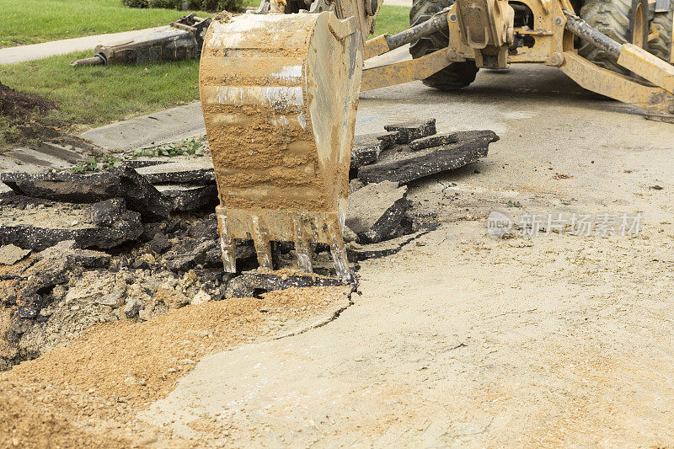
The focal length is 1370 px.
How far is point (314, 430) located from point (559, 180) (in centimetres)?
812

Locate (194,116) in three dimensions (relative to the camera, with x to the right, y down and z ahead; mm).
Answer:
(-2111, -1594, 20328)

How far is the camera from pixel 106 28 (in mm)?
29750

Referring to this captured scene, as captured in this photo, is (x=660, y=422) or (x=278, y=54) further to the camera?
(x=278, y=54)

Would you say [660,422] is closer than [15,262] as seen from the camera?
Yes

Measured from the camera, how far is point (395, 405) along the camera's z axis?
6016mm

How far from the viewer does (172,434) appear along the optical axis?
5742 mm

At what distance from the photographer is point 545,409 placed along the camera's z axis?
233 inches

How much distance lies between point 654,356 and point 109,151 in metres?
11.3

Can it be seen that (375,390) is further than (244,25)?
No

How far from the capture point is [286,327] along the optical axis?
7719mm

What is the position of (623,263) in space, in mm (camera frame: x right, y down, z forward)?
(1888, 255, 9047)

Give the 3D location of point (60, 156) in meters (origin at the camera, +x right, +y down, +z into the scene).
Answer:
(-3.27, -0.81, 16.23)

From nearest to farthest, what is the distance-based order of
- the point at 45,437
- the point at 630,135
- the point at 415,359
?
the point at 45,437 < the point at 415,359 < the point at 630,135

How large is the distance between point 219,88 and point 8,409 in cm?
285

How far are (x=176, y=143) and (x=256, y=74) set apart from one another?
849 centimetres

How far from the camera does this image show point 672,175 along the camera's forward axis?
532 inches

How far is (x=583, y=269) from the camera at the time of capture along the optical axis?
8891 millimetres

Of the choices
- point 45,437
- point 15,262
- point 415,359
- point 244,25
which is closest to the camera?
point 45,437

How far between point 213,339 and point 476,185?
6452mm

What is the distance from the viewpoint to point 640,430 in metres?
5.64

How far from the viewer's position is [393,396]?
20.1 ft

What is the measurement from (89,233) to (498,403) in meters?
4.83
